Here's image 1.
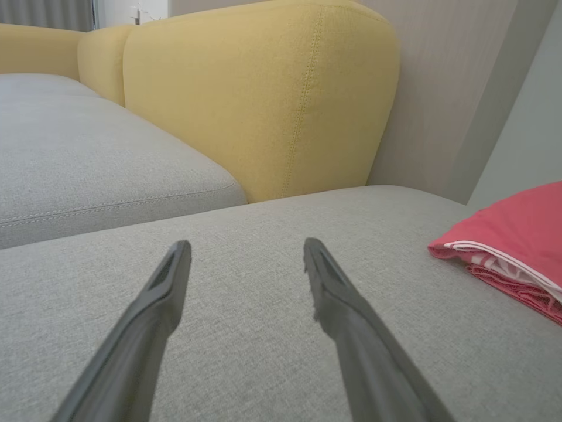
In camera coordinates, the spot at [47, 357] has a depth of 132 millimeters.
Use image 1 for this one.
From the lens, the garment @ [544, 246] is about 287 millimeters away.
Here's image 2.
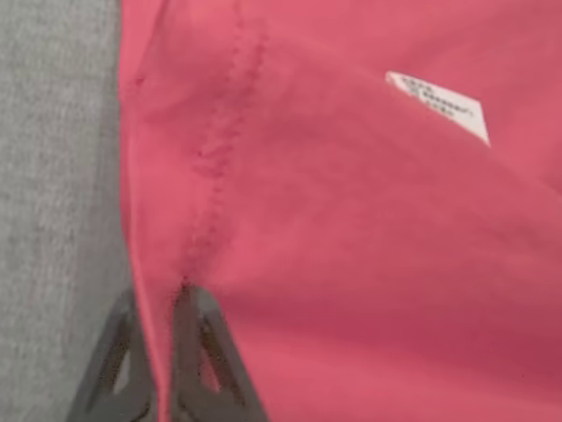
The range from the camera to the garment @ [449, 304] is 130 millimeters.
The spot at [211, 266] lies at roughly 112 millimeters from the camera.
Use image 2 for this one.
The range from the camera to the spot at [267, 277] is 116 millimeters.
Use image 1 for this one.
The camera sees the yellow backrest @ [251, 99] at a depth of 588 millimeters.
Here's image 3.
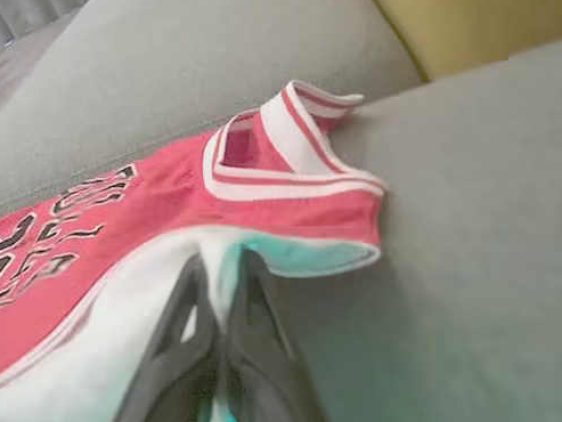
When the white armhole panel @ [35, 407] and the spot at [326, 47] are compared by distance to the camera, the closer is the white armhole panel @ [35, 407].
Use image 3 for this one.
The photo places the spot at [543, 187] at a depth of 226 millimeters.
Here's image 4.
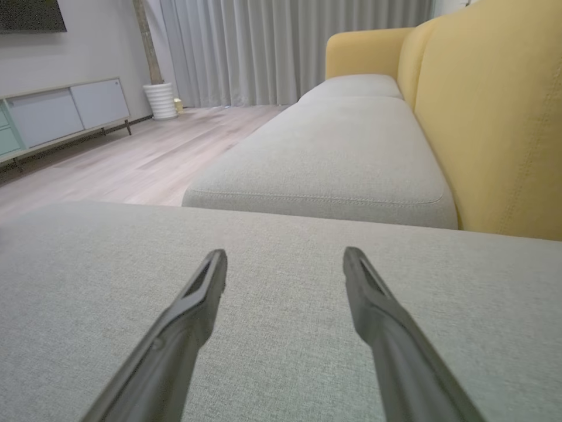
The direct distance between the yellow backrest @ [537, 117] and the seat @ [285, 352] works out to 430 millimeters.
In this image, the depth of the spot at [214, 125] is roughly 2875 millimeters.
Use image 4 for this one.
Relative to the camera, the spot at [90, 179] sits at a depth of 1762 millimeters.
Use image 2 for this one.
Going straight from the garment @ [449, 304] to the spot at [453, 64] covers 75 millimeters.
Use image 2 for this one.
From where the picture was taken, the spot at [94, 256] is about 120 millimeters away.
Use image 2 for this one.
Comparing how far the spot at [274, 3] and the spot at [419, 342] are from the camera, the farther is the spot at [274, 3].
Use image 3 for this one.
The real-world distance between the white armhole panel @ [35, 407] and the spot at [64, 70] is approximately 676 millimeters.
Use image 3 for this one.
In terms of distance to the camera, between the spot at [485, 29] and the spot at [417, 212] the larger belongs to the spot at [485, 29].
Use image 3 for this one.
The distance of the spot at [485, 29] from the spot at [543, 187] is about 258 millimeters.
